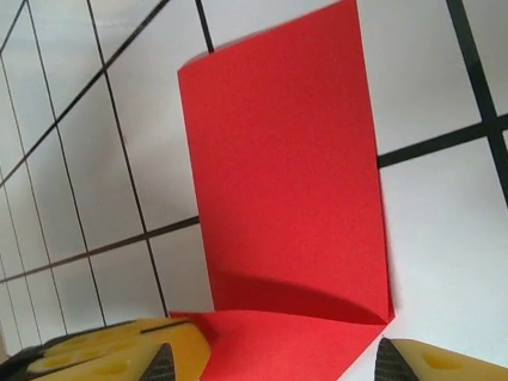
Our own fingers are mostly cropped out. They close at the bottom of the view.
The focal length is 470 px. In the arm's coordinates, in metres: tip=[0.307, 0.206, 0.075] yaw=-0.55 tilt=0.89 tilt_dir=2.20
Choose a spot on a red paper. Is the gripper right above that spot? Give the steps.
Red paper: at (277, 108)
Where the gripper would land: (443, 284)
Error right in the picture: about -0.065 m
Error up in the picture: about 0.050 m
Picture right, in the arm's axes = (cos(yaw), sin(yaw)) = (cos(-0.55), sin(-0.55)) = (0.853, -0.523)
Picture up, in the arm's axes = (-sin(yaw), cos(yaw)) = (0.523, 0.853)
Move = error right * picture right + error up * picture up = -0.065 * (0.853, -0.523) + 0.050 * (0.523, 0.853) = (-0.029, 0.077) m
New position = tip + move = (0.307, 0.206) + (-0.029, 0.077) = (0.278, 0.283) m
Length of the move = sqrt((-0.029)^2 + 0.077^2) = 0.082 m
Lined up (within 0.02 m)? 0.082 >= 0.02, so no
